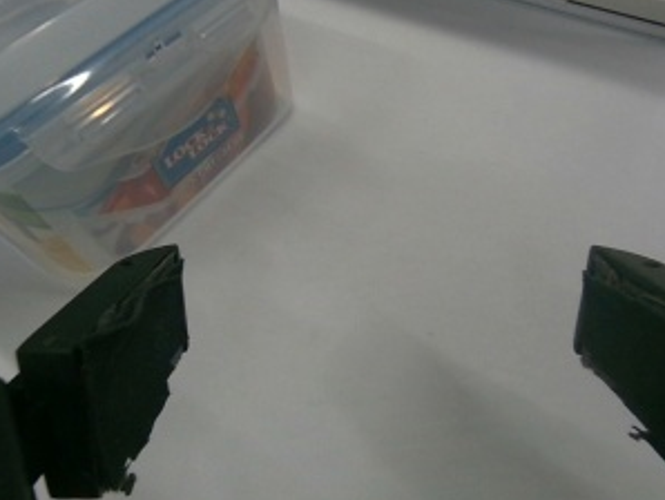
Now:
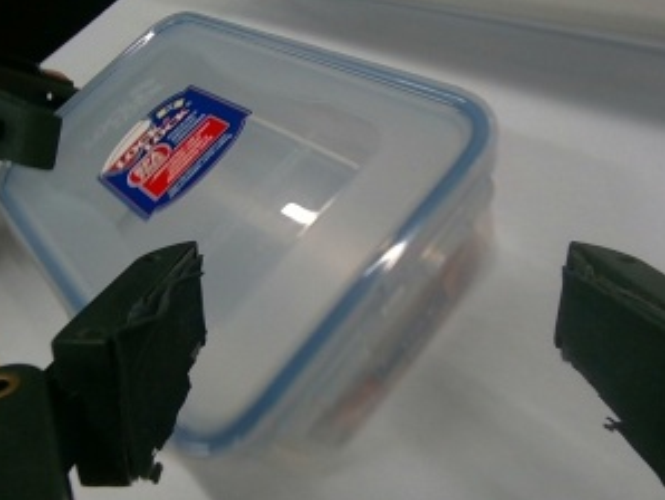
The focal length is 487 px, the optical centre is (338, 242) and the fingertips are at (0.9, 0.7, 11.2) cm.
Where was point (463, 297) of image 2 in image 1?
[258, 138]
